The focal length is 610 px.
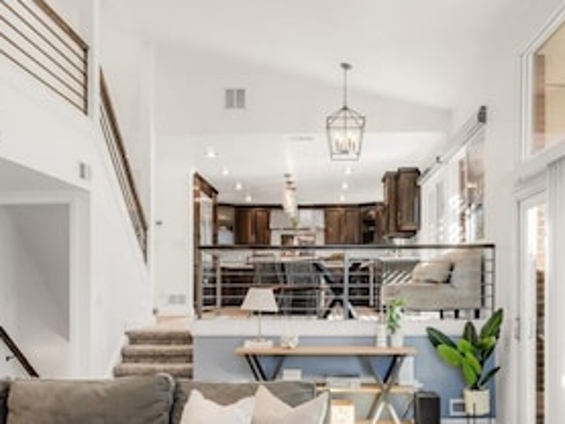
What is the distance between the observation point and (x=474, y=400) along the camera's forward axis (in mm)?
5409

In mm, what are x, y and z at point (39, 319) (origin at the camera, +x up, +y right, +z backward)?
(-1191, -2660, -6642)

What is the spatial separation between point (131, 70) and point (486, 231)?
4.57 metres

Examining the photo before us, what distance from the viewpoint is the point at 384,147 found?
356 inches

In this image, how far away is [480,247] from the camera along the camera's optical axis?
19.4 feet

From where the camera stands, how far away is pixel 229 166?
1025 cm

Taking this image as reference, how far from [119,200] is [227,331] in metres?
1.83

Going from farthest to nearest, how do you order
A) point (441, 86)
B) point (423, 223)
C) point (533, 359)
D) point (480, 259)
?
point (423, 223), point (441, 86), point (480, 259), point (533, 359)

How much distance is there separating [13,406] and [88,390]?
0.41 metres

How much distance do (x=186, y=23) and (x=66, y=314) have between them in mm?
3441

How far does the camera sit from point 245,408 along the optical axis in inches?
115

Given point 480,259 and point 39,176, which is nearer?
point 39,176

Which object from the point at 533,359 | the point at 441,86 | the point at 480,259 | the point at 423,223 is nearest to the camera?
the point at 533,359

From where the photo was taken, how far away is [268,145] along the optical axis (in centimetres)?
869

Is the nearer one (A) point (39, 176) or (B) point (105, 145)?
(A) point (39, 176)

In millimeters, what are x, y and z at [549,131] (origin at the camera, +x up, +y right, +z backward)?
(596, 2047, -4810)

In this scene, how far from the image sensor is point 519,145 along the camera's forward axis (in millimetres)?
5315

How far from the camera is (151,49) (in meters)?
7.53

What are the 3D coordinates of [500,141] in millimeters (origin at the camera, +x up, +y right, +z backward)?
(622, 2008, -5768)

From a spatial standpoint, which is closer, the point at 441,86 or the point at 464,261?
the point at 464,261

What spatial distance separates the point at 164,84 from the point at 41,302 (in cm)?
312

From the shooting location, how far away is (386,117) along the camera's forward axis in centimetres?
800

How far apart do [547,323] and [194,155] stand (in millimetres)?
6107
